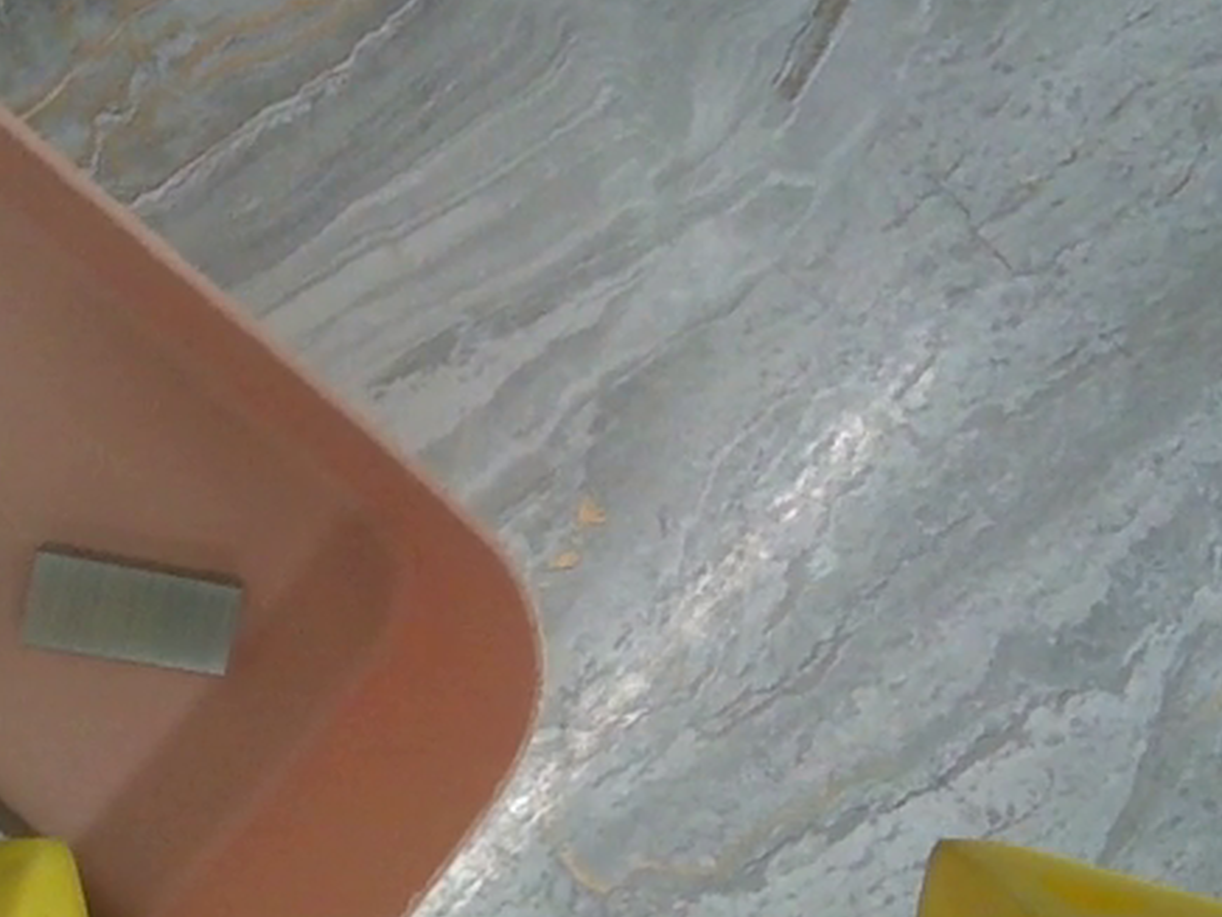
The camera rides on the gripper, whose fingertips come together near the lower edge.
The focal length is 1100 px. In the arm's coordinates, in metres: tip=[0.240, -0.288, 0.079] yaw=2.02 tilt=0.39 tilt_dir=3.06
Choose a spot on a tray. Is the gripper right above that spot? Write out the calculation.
Tray: pixel (486, 660)
Spot straight below the gripper: (453, 795)
Offset right in the picture ≈ 0.006 m
Offset up in the picture ≈ 0.012 m
Picture right, in the arm's axes = (cos(yaw), sin(yaw)) = (cos(2.02), sin(2.02)) = (-0.434, 0.901)
Picture up, in the arm's axes = (-sin(yaw), cos(yaw)) = (-0.901, -0.434)
Move = offset right * picture right + offset up * picture up = 0.006 * (-0.434, 0.901) + 0.012 * (-0.901, -0.434) = (-0.013, 0.000) m
Target = tip + move = (0.240, -0.288) + (-0.013, 0.000) = (0.227, -0.288) m
Distance to move = sqrt((-0.013)^2 + 0.000^2) = 0.013 m
Lined up (within 0.02 m)? 0.013 < 0.02, so yes
